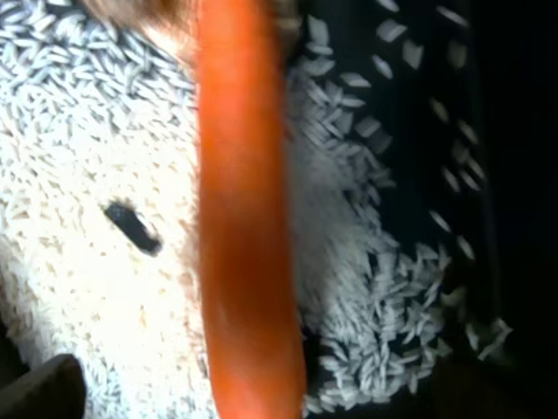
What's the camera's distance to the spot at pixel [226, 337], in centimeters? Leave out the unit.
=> 11.4
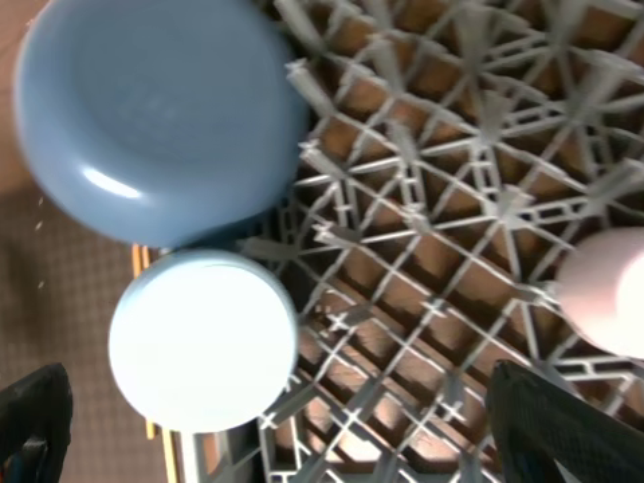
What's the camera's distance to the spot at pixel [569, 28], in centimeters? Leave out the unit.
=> 28.1
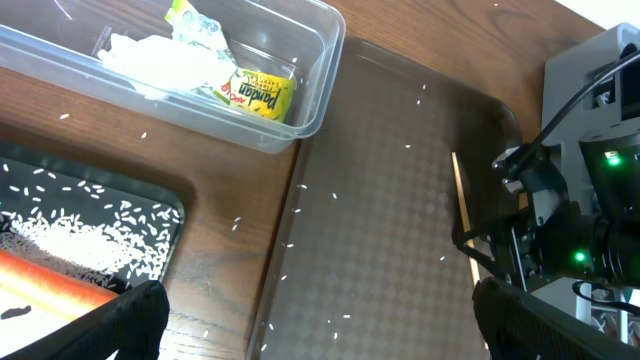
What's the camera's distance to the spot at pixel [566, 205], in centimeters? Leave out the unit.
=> 29.6
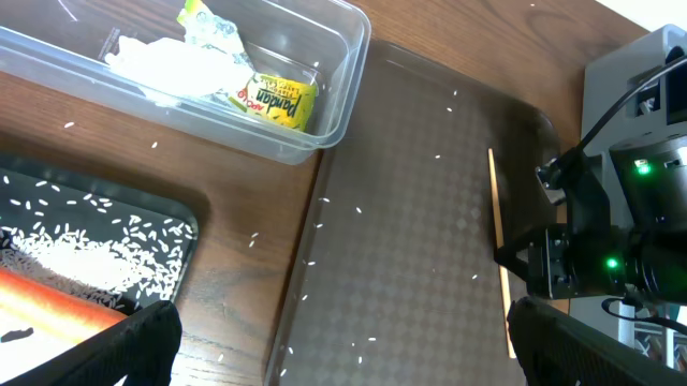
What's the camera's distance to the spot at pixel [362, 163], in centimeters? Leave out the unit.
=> 37.1
